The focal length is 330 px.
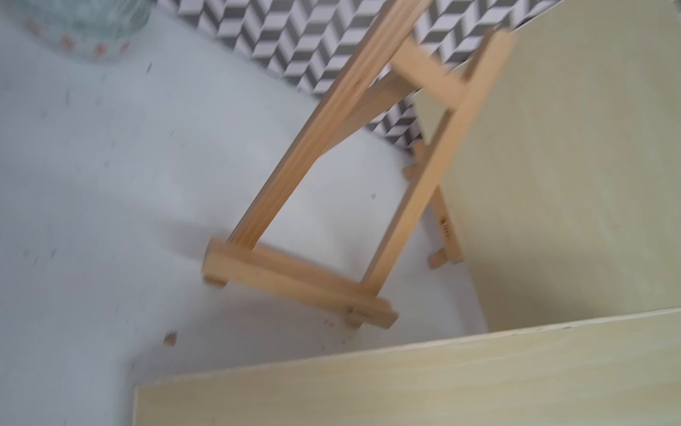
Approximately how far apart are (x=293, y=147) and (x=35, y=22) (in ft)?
0.939

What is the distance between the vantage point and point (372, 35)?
23.4cm

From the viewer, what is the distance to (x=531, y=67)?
1.610ft

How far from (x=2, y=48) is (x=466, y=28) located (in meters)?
0.522

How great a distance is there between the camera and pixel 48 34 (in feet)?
1.016

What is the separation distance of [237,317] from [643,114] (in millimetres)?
484

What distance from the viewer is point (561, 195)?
0.424m

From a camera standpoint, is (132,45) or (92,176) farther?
(132,45)

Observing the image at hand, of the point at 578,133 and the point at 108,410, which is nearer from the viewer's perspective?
the point at 108,410

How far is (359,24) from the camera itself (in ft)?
1.565

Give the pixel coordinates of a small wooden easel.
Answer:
(339, 193)

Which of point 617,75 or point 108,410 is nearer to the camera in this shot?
point 108,410

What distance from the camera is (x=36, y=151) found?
0.257m

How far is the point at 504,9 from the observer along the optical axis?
47.2 centimetres

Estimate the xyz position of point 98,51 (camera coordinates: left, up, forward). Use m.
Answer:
(0.251, 0.155, 0.334)

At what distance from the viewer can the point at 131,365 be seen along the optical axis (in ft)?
0.737

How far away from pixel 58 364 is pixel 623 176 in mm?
558

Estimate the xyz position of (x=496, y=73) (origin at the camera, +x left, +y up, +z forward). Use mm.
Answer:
(-119, 99, 277)
